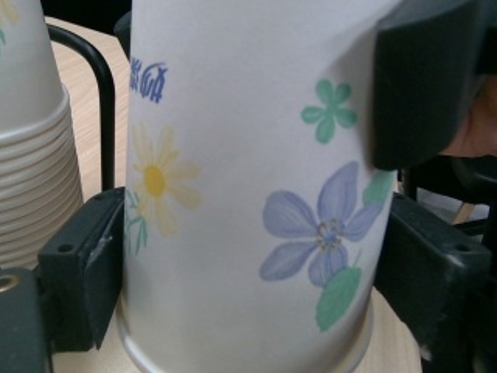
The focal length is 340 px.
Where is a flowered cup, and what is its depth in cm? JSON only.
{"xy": [258, 204], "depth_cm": 5.5}
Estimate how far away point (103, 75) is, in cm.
13.8
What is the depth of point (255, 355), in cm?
6.4
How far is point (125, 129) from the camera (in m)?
0.338
